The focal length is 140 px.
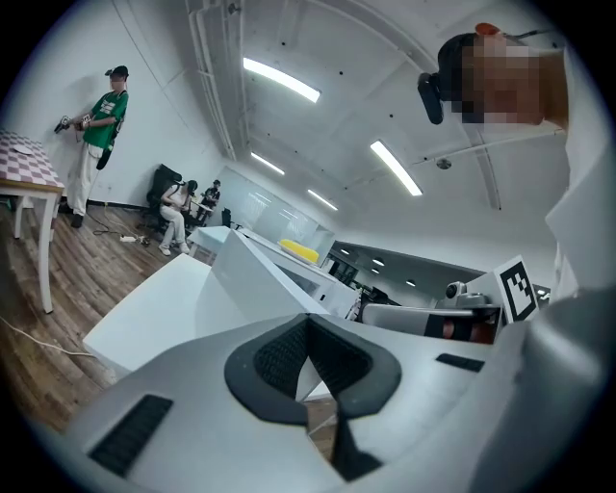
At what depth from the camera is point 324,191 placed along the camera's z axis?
5691 mm

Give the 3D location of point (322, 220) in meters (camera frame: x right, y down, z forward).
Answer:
(0.678, -0.907, 5.905)

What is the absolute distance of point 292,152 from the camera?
14.652ft

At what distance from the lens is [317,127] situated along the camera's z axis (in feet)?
9.651

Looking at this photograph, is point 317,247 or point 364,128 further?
point 317,247

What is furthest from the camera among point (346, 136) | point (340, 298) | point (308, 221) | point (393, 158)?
point (308, 221)

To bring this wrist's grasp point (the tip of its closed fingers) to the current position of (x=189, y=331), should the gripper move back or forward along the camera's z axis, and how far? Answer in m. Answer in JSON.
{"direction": "forward", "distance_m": 0.142}

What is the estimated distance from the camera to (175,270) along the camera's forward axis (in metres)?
0.434

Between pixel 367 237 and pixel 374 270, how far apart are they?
91.72 inches

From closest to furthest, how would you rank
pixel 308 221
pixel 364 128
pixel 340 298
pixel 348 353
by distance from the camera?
pixel 348 353 < pixel 340 298 < pixel 364 128 < pixel 308 221

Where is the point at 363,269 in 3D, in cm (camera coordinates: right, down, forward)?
(251.6, 116.3, 611.6)

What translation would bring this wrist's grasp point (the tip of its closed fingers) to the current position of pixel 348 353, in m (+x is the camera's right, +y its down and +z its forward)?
(0.015, 0.006, -0.045)

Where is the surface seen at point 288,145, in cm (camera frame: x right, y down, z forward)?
(-59.4, -318.0, 421.3)

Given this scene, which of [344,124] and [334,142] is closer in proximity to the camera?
[344,124]

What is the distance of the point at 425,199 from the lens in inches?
118.81

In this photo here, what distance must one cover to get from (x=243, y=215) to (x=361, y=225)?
14.095ft

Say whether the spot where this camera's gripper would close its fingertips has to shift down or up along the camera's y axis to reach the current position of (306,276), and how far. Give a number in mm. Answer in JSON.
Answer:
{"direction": "down", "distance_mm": 52}

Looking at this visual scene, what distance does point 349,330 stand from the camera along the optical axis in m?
0.078

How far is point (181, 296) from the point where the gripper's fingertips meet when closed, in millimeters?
459

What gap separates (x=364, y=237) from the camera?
15.025 feet

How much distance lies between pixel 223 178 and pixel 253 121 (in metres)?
2.305

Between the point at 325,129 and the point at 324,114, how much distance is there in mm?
438

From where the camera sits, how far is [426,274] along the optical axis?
5144mm

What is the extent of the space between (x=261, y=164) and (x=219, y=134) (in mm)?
1992

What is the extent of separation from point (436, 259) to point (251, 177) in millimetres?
6178

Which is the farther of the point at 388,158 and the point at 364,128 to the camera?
the point at 364,128

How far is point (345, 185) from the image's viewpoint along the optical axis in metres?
4.810
